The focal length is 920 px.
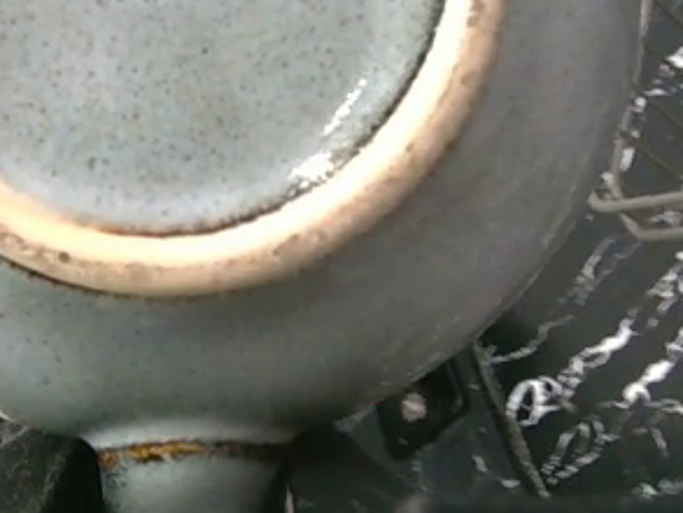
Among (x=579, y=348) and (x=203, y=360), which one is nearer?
(x=203, y=360)

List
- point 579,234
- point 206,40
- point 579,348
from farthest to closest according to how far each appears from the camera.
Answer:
point 579,234, point 579,348, point 206,40

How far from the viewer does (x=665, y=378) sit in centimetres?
49.4

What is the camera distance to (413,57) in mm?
72

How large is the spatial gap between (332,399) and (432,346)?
0.037 ft

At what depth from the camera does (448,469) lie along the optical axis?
586mm

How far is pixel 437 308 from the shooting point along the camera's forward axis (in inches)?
3.41

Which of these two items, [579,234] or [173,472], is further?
[579,234]

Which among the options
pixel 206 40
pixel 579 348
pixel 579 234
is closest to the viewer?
pixel 206 40

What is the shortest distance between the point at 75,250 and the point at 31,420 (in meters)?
0.03

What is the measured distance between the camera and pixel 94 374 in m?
0.08

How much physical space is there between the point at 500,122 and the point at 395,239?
1.3 cm

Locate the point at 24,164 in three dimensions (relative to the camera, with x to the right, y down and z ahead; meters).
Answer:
(-0.026, -0.007, 0.072)

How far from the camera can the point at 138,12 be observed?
71 millimetres

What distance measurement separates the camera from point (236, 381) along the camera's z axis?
84 mm

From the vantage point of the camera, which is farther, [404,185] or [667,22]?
[667,22]

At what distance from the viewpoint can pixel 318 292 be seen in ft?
0.26

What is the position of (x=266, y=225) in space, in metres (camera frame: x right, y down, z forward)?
(-0.006, -0.003, 0.073)

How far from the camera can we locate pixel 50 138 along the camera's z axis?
0.236 feet

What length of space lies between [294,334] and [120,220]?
1.9 centimetres

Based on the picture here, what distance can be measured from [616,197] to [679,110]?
2.43 inches

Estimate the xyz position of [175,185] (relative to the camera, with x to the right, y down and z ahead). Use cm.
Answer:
(-1.3, -0.6, 7.3)
